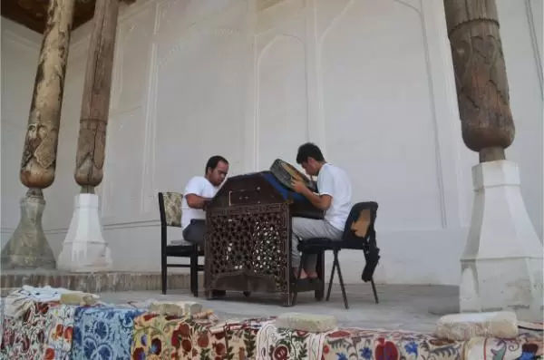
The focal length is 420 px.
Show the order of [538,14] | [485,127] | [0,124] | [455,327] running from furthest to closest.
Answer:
[0,124]
[538,14]
[485,127]
[455,327]

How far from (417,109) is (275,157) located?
1955mm

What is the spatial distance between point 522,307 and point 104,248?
397cm

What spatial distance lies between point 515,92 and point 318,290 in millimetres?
3014

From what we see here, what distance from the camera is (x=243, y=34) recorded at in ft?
21.3

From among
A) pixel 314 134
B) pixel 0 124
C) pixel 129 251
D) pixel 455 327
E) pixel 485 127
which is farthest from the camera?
pixel 0 124

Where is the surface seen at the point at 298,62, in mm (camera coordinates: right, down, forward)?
(372, -1640, 5871)

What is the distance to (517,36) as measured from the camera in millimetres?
4355

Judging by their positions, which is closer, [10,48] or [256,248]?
[256,248]

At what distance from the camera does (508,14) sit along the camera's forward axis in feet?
14.6

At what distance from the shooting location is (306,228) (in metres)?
2.61

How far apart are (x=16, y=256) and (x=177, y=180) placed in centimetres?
282

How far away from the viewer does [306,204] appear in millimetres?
2629

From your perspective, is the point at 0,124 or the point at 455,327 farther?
the point at 0,124

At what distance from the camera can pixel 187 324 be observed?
1688 millimetres

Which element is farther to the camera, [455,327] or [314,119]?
[314,119]

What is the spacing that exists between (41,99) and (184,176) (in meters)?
2.57

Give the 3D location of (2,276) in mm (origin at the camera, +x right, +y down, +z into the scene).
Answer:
(-2235, 796, 3496)

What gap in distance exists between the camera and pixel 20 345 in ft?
7.34

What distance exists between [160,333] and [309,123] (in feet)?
13.6

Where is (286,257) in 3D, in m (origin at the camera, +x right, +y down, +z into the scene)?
(0.09, 0.45, 2.47)

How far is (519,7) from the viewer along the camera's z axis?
439cm

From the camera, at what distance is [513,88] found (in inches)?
169
